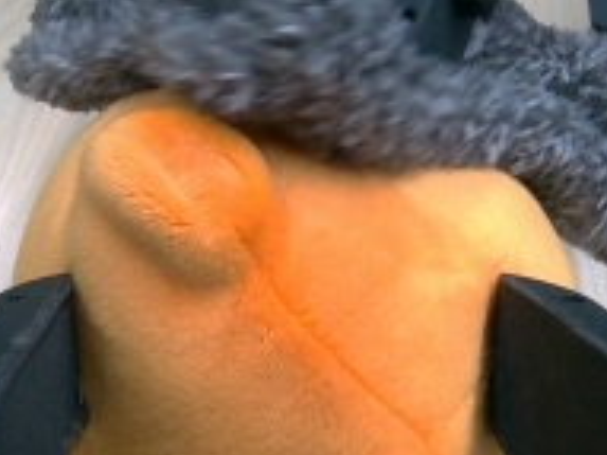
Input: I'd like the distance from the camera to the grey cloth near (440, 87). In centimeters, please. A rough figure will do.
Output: It's about 12 cm away.
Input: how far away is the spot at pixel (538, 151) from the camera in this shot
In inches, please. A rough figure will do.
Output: 5 in, roughly.
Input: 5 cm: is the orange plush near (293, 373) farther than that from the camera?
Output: yes
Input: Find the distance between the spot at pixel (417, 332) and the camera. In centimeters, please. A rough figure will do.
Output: It's roughly 10 cm from the lens.
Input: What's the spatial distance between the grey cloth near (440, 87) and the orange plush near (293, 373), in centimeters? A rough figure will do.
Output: roughly 5 cm
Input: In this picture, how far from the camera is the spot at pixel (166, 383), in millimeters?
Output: I'd estimate 88 mm.
